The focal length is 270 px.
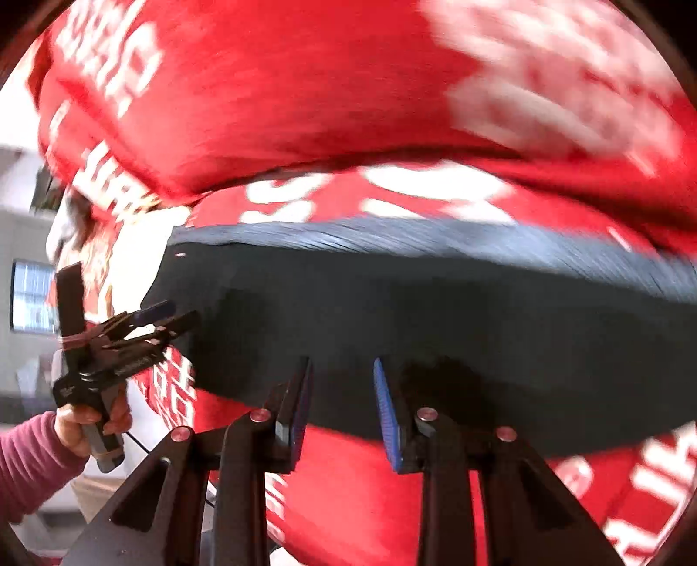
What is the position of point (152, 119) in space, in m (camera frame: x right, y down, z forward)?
(-0.219, -0.205, 0.200)

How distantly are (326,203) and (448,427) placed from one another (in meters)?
0.257

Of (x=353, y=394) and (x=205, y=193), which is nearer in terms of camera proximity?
(x=353, y=394)

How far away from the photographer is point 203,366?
0.309 m

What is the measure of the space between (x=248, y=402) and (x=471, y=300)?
23.8 centimetres

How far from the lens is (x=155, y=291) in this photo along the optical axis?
1.461 ft

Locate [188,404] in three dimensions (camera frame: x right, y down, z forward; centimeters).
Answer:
(-22.2, 15.7, 32.1)

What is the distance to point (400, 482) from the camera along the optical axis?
7.14 inches

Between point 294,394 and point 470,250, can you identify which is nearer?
point 294,394

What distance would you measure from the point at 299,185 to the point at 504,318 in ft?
0.879

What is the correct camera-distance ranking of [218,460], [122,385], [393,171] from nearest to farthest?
1. [218,460]
2. [122,385]
3. [393,171]

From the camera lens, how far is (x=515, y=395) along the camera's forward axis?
5.95 inches

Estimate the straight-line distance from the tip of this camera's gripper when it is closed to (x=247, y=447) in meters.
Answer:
0.071

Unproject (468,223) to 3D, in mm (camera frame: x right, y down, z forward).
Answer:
(99, -57, 188)

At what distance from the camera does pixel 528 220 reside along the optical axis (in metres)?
0.176

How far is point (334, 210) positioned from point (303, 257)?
61 millimetres

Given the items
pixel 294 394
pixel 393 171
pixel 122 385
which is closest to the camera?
pixel 294 394

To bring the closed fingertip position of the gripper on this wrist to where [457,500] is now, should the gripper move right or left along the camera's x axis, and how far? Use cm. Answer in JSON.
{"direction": "right", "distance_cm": 2.5}

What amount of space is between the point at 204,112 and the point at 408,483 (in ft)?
1.229

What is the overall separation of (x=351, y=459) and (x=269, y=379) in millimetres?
110

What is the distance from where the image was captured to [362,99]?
0.146 metres

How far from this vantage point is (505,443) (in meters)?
0.061

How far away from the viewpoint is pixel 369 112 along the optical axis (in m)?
0.158

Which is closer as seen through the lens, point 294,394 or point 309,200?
point 294,394

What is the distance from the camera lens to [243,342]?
0.916ft

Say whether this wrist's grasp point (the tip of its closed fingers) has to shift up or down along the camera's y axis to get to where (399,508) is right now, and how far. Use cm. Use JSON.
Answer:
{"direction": "down", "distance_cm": 14.7}

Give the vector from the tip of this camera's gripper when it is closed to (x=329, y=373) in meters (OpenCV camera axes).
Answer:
(-0.012, 0.030, 0.097)
